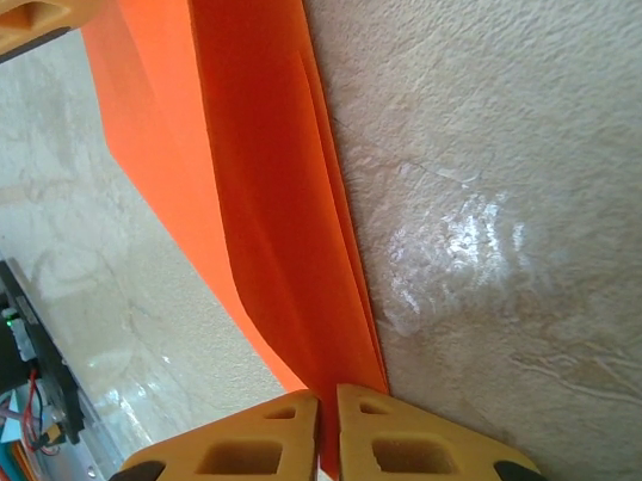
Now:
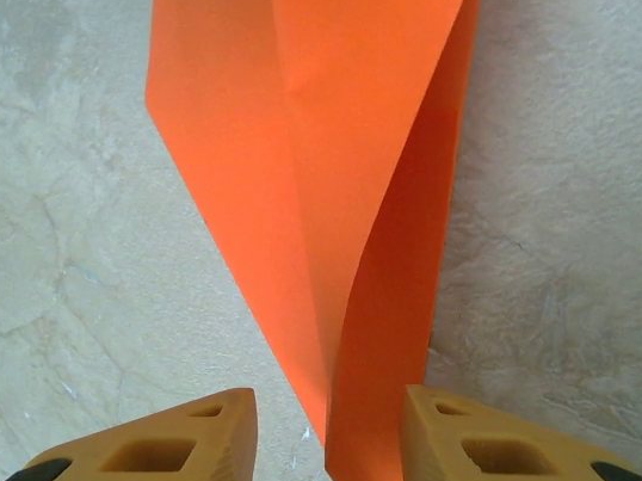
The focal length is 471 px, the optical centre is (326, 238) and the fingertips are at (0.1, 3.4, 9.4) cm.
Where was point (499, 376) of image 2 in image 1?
[456, 341]
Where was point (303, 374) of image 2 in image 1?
[283, 372]
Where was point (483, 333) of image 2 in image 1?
[423, 289]
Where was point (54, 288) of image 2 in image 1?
[130, 328]
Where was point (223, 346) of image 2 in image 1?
[234, 356]
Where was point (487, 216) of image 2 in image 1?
[378, 141]
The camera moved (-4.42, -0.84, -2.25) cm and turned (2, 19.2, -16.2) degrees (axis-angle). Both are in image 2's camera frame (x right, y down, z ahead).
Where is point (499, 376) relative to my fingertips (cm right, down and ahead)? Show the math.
Match in image 1: (456, 341)
Lens distortion: small
With the camera's turn undone = (456, 341) rotated by (-2, -19.2, 16.2) degrees = (262, 365)
Shift in x = 262 - 499 = -237 px
Pixels from centre = 262 - 326 = -64 px
Depth = (focal length * move right - pixels from centre * move ahead) / shift = (471 * (-4.42) - (-64) * (-2.25)) / (-237) = (-2081.82 - 144) / (-237) = -2225.82 / (-237) = 9.4 cm
Right of the camera = (x - centre x) * depth / focal length = (499 - 326) * 9.4 / 471 = 3.5 cm
Down from the camera = (y - centre y) * depth / focal length = (376 - 238) * 9.4 / 471 = 2.8 cm
From the fingertips = (right, down, depth) - fingertips = (3.5, 2.8, 9.4) - (0.1, 3.4, 9.4) = (3.4, -0.6, 0.0) cm
Would the fingertips close on that exact spot? maybe
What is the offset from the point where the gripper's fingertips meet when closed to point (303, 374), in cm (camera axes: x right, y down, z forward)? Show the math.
Match in image 1: (283, 372)
Lens distortion: small
With the camera's turn undone = (283, 372) rotated by (-2, -19.2, 16.2) degrees = (68, 362)
Shift in x = 68 - 303 = -235 px
Pixels from centre = 68 - 326 = -258 px
Depth = (focal length * move right - pixels from centre * move ahead) / shift = (471 * (-4.42) - (-258) * (-2.25)) / (-235) = (-2081.82 - 580.5) / (-235) = -2662.32 / (-235) = 11.3 cm
Right of the camera = (x - centre x) * depth / focal length = (303 - 326) * 11.3 / 471 = -0.6 cm
Down from the camera = (y - centre y) * depth / focal length = (374 - 238) * 11.3 / 471 = 3.3 cm
From the fingertips = (right, down, depth) - fingertips = (-0.6, 3.3, 11.3) - (0.1, 3.4, 9.4) = (-0.7, -0.1, 1.9) cm
Would the fingertips close on that exact spot? no
